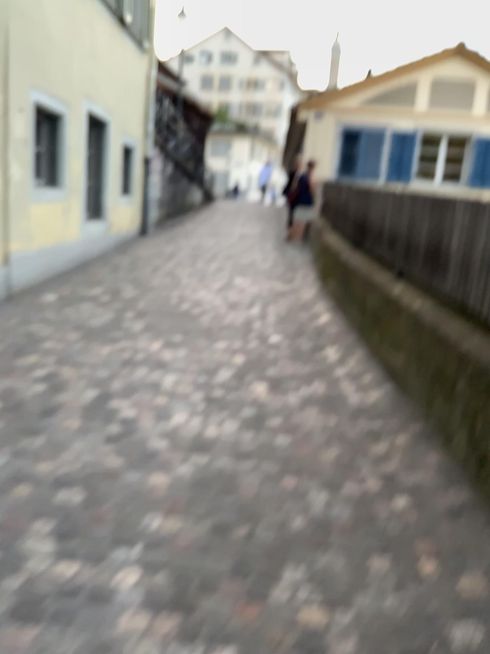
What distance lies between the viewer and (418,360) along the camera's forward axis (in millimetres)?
3322

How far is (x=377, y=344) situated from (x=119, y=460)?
233cm

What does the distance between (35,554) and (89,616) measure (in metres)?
0.35

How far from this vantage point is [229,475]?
2.57 m

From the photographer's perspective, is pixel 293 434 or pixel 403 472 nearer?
pixel 403 472

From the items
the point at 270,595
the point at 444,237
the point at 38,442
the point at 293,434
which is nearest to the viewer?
the point at 270,595

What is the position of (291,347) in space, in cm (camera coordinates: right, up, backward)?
(39, -23, -457)

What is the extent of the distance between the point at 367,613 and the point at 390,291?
2.41 meters

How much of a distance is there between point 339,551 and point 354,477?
0.57 metres

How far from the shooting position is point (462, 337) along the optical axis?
2.83 metres

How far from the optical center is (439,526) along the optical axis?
7.52ft

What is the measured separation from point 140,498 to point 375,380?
2.09 m

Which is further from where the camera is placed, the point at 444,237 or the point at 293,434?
the point at 444,237

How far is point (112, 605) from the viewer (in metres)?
1.75

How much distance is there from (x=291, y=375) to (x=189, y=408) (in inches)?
38.4

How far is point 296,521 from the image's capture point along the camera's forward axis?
7.50 feet

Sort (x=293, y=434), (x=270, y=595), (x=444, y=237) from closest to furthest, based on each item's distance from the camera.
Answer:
(x=270, y=595), (x=293, y=434), (x=444, y=237)

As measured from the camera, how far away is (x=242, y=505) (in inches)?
92.4

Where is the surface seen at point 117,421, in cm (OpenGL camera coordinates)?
(-68, -54, -296)

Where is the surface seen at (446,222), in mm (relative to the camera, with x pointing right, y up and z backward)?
(1205, 579, -3287)

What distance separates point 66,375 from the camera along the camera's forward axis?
137 inches

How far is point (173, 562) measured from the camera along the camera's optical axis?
1961 millimetres

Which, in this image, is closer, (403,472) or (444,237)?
(403,472)
